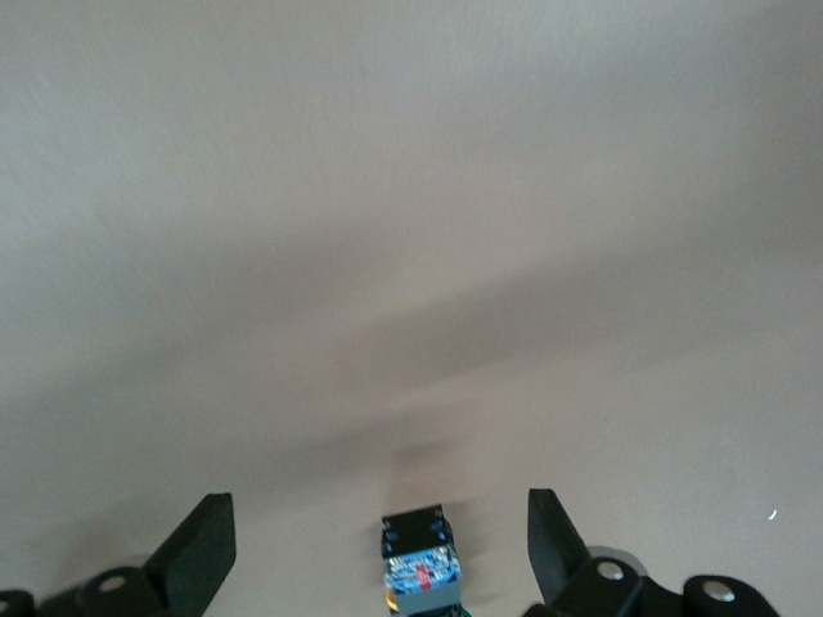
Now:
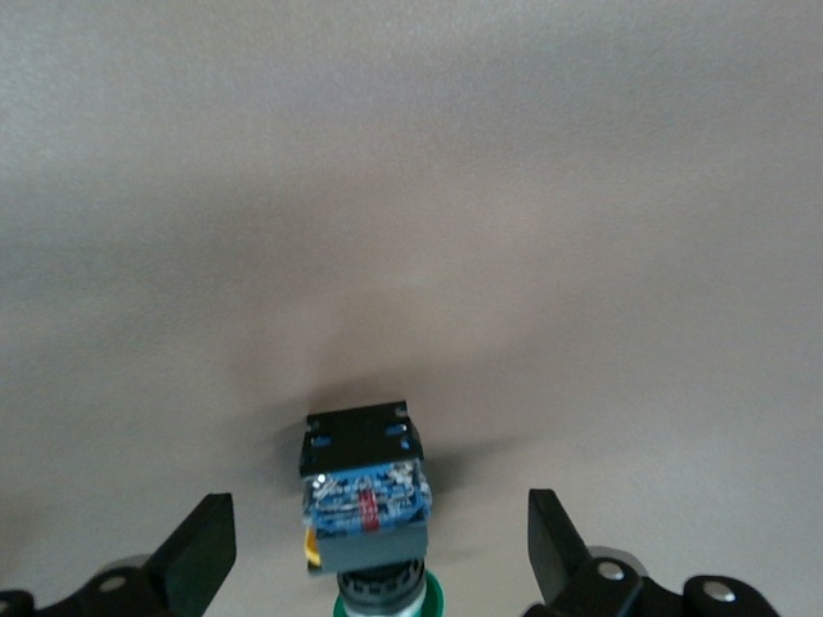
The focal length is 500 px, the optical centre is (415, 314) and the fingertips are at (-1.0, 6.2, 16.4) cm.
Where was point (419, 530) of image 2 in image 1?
[454, 586]
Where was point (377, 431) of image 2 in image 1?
[425, 527]
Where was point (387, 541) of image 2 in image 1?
[436, 594]
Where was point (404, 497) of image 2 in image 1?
[443, 567]
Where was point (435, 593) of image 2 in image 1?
out of view
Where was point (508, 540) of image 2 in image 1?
[521, 586]
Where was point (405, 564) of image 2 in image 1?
[448, 608]
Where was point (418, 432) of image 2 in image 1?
[450, 526]
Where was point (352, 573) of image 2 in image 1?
[416, 614]
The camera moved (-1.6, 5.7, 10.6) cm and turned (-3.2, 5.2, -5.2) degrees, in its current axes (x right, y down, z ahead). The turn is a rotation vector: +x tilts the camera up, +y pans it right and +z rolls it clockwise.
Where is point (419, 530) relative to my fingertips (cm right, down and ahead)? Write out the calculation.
In image 1: (454, 586)
Lens distortion: small
With the camera's turn undone = (454, 586) rotated by (3.2, -5.2, 5.2) degrees = (385, 551)
Parallax in x = 385 - 419 = -34 px
Pixels from centre = 385 - 415 = -30 px
Depth = (focal length * move right - pixels from centre * move ahead) / parallax = (500 * (-1.6) - (-30) * 10.6) / (-34) = (-800 - (-318)) / (-34) = -482 / (-34) = 14.2 cm
Right of the camera = (x - centre x) * depth / focal length = (419 - 415) * 14.2 / 500 = 0.1 cm
Down from the camera = (y - centre y) * depth / focal length = (530 - 314) * 14.2 / 500 = 6.1 cm
From the fingertips = (right, down, depth) - fingertips = (0.1, 6.1, 14.2) - (-1.0, 6.2, 16.4) = (1.1, -0.1, -2.2) cm
Would closing now pinch that exact spot? yes
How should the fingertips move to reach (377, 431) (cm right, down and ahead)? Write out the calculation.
In image 1: (425, 527)
Lens distortion: small
With the camera's turn undone = (425, 527) rotated by (3.2, -5.2, 5.2) degrees = (362, 494)
Parallax in y = 494 - 431 = 63 px
Pixels from centre = 494 - 314 = 180 px
Depth = (focal length * move down - pixels from centre * move ahead) / parallax = (500 * 5.7 - 180 * 10.6) / 63 = (2850 - 1908) / 63 = 942 / 63 = 15.0 cm
Right of the camera = (x - centre x) * depth / focal length = (377 - 415) * 15.0 / 500 = -1.1 cm
Down from the camera = (y - centre y) * depth / focal length = (431 - 314) * 15.0 / 500 = 3.5 cm
From the fingertips = (right, down, depth) - fingertips = (-1.1, 3.5, 15.0) - (-1.0, 6.2, 16.4) = (-0.1, -2.7, -1.4) cm
Would closing now pinch that exact spot? no
